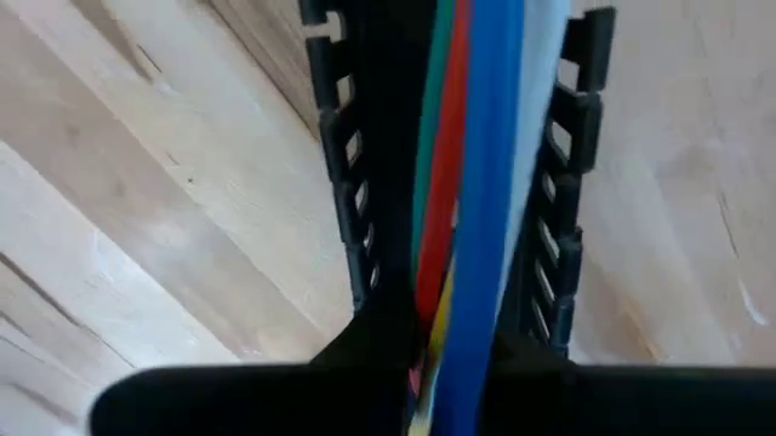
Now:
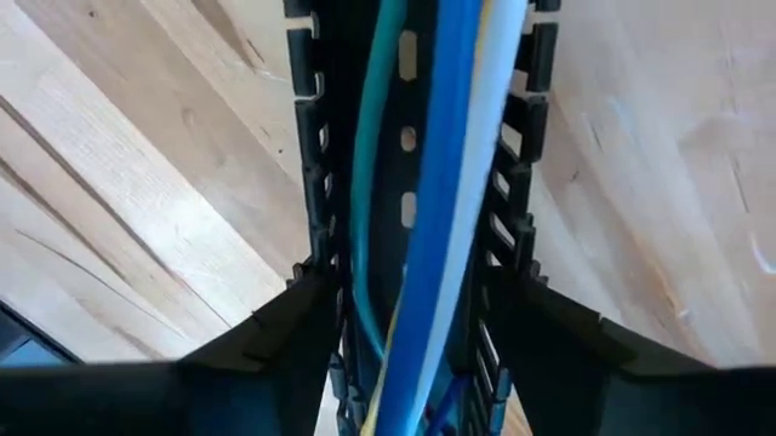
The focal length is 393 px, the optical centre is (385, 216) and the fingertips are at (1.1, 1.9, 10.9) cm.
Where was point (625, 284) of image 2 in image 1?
[597, 332]
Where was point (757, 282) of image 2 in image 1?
[747, 334]
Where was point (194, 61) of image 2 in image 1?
[77, 71]
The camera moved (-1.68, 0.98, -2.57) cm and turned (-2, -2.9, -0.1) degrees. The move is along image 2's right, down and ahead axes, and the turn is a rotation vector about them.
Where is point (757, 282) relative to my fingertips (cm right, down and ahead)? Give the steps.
In image 1: (747, 334)
Lens distortion: small
Corrected for the turn = (747, 334) rotated by (2, 2.9, 0.1) degrees = (781, 325)
Shift in y = 325 − 282 = 43 px
Pixels from centre = 325 − 216 = 109 px
Depth = (focal length × move down − pixels from centre × move ahead) / shift = (393 × 0.98 − 109 × (-2.57)) / 43 = (385.14 − (-280.13)) / 43 = 665.27 / 43 = 15.5 cm
Right of the camera ≈ 14.9 cm
Down from the camera ≈ 2.7 cm
From the fingertips = (right, down, depth) − fingertips = (14.9, 2.7, 15.5) − (1.1, 1.9, 10.9) = (13.8, 0.8, 4.6) cm
Between the fingers? no
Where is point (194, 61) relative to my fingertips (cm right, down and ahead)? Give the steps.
In image 1: (77, 71)
Lens distortion: small
Corrected for the turn = (77, 71) rotated by (2, 2.9, 0.1) degrees = (104, 60)
Shift in x = 104 − 194 = -90 px
Pixels from centre = 104 − 385 = -281 px
Depth = (focal length × move right − pixels from centre × move ahead) / shift = (393 × (-1.68) − (-281) × (-2.57)) / (-90) = (-660.24 − 722.17) / (-90) = -1382.41 / (-90) = 15.4 cm
Right of the camera = (x − centre x) × depth / focal length = (194 − 385) × 15.4 / 393 = -7.5 cm
Down from the camera = (y − centre y) × depth / focal length = (61 − 216) × 15.4 / 393 = -6.1 cm
From the fingertips = (right, down, depth) − fingertips = (-7.5, -6.1, 15.4) − (1.1, 1.9, 10.9) = (-8.6, -8.0, 4.5) cm
Between the fingers? no
